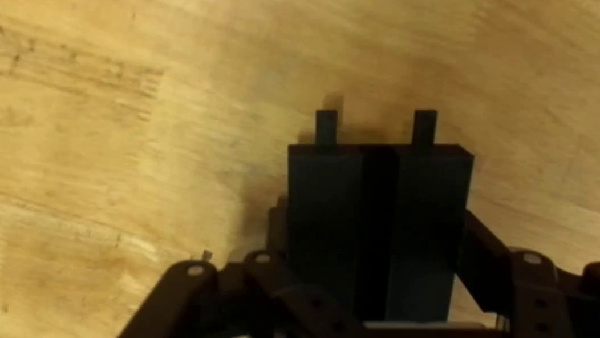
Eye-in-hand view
Seen from the camera, pixel [536, 195] lies at a depth of 0.181 metres.
The z-distance from the camera to pixel [315, 107] is 0.173 metres.
Along the camera's viewing axis, pixel [544, 13] is 0.163 metres out.
Of pixel [307, 229] and pixel [305, 52], the one nearer the lens is pixel [307, 229].
The straight-line distance between pixel [544, 13] and pixel [315, 107] is 0.094 metres.
